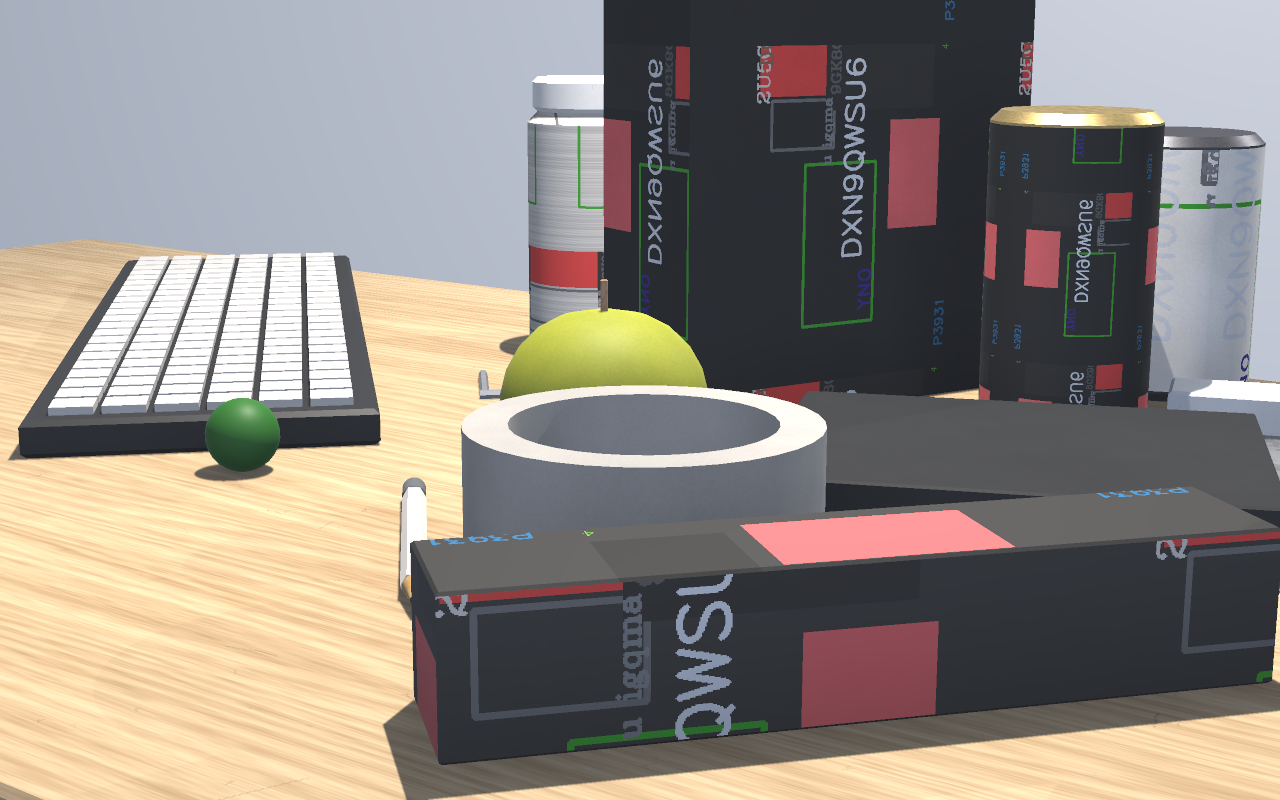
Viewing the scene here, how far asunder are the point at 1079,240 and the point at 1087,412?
0.079 metres

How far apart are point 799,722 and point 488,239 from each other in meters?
3.287

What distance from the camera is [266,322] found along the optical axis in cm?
85.8

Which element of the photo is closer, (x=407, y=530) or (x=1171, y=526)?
(x=1171, y=526)

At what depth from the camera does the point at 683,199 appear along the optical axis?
27.66 inches

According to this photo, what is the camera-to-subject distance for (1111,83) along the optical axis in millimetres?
3261

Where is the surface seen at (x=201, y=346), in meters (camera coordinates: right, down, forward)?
(-0.190, -0.023, 0.798)

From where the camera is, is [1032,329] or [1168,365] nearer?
[1032,329]

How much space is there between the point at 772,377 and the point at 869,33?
141 millimetres

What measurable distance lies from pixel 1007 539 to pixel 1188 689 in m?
0.061

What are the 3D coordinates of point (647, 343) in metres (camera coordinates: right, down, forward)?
(0.002, -0.018, 0.587)

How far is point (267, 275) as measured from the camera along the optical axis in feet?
3.361

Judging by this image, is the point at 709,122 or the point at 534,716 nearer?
the point at 534,716

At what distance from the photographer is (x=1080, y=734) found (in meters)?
0.421

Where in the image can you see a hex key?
[485, 387]

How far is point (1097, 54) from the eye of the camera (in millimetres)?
3258

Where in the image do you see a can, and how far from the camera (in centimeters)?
(1070, 254), 69.4 centimeters

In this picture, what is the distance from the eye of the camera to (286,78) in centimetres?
372.6

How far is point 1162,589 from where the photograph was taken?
43.9cm
